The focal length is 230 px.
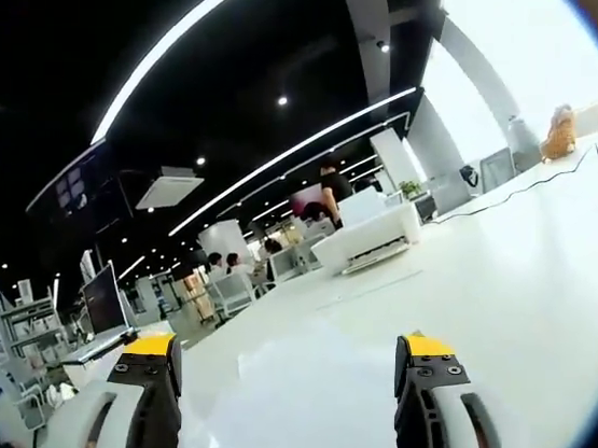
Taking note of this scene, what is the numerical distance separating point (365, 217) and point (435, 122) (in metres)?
4.28

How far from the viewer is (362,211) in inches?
41.50

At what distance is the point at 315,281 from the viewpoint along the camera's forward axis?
0.94m

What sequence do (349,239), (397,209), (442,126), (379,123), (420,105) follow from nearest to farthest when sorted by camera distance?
1. (397,209)
2. (349,239)
3. (442,126)
4. (420,105)
5. (379,123)

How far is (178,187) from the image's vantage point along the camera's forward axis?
3.21 metres

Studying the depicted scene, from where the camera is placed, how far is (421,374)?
0.06m

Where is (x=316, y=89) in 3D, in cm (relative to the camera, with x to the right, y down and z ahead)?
(28.0, -202.1, 298.4)

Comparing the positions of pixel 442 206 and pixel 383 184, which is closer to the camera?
pixel 442 206

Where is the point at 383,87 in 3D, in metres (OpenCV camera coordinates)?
(1.520, -2.444, 3.329)

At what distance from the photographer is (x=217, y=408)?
9.71 inches

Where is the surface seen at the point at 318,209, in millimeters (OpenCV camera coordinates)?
(265, -199, 3088)

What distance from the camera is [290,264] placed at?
117.87 inches

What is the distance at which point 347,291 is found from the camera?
1.996 feet

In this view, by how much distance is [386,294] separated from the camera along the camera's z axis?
18.08 inches

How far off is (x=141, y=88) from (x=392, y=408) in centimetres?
272.0

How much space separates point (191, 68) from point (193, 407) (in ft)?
8.52

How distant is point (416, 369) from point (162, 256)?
5805 mm

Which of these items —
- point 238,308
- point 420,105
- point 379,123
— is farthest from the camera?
point 379,123

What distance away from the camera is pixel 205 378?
36.8 cm

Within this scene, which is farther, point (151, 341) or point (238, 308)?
point (238, 308)

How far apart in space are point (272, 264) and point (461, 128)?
12.473 feet

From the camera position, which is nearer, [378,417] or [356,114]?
[378,417]

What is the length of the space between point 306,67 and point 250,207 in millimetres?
4223
